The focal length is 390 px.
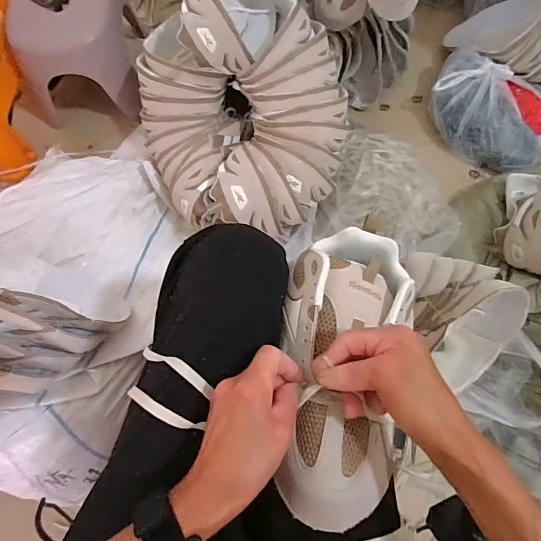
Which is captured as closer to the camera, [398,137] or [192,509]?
[192,509]

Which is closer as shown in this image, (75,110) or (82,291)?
(82,291)

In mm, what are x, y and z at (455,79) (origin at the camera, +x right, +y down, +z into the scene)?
(380, -392, 775)

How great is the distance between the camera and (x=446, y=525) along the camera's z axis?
11.31 inches

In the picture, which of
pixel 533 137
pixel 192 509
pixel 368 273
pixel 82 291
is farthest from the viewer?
pixel 533 137

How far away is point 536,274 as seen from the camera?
2.104 ft

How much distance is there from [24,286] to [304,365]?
51.4 cm

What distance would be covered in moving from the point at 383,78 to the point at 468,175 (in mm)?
286

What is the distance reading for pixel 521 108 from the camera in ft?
2.521

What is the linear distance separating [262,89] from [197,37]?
126 mm

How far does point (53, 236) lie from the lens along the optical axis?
66.6 cm

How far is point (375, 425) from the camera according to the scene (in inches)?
12.77

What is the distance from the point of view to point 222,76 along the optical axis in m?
0.670

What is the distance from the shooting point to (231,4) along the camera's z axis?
2.245 feet

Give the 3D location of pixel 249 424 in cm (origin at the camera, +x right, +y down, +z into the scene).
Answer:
(-1.4, 10.3, 26.0)

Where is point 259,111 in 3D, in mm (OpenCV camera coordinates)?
(-18, -276, 663)

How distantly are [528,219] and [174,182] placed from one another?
58.7 centimetres

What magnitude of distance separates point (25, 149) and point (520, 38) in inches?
41.54

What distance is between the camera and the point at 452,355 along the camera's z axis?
2.105 ft

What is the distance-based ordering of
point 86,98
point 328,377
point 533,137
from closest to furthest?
point 328,377, point 533,137, point 86,98

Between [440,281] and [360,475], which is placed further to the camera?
[440,281]

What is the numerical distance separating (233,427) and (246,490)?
3.9cm

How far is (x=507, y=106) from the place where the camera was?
2.515ft
